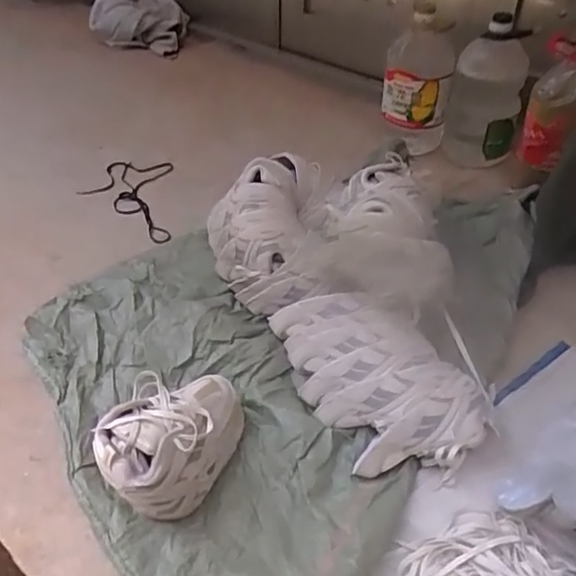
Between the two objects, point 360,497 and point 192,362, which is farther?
point 192,362

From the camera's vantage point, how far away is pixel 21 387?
1.026 meters

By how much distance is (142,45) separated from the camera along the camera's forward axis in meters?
2.247

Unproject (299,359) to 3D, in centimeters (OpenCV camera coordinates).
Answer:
(1.8, 11.6, 96.7)

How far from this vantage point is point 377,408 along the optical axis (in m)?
0.864

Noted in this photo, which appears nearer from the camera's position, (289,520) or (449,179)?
(289,520)

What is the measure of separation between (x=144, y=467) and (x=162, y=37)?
190.8 cm

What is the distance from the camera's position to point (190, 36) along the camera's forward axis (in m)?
2.246

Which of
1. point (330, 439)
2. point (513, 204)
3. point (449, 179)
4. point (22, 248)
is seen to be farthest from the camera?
point (449, 179)

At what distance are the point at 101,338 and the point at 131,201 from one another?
480mm

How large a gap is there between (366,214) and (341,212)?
98 mm

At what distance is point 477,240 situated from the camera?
1.168 meters

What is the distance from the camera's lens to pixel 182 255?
4.037 ft

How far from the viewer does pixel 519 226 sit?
3.672ft

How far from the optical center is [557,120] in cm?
126.3

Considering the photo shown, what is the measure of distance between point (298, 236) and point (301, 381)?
249mm

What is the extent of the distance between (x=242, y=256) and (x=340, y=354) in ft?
0.914

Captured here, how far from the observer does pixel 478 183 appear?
1.478 meters

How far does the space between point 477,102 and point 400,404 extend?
0.919 metres

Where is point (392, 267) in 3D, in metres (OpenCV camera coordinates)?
(0.162, -0.032, 0.936)

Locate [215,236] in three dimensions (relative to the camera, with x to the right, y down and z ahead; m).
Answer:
(-0.150, -0.106, 1.208)

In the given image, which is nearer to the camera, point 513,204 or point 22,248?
point 513,204

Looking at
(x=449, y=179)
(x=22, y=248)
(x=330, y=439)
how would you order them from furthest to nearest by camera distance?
(x=449, y=179) > (x=22, y=248) > (x=330, y=439)
